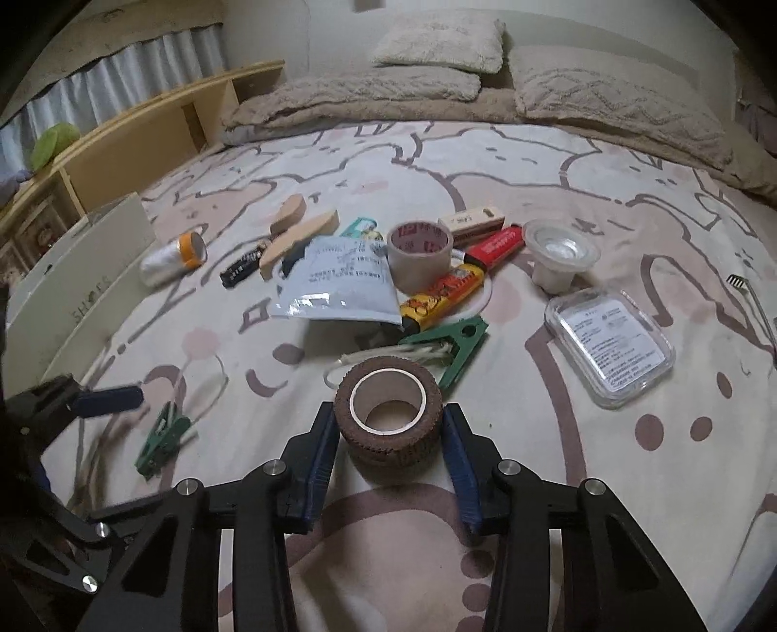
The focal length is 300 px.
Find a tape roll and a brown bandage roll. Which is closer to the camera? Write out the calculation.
Tape roll: at (419, 246), depth ~ 18.6 cm
Brown bandage roll: at (379, 380), depth ~ 12.3 cm
Depths: 12.3 < 18.6
Answer: brown bandage roll
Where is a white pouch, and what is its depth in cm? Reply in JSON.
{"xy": [341, 279], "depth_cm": 16.2}
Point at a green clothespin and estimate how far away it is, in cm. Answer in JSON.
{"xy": [160, 446], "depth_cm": 12.7}
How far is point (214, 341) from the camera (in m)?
0.19
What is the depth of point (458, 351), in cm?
14.8
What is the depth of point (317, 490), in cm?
7.7
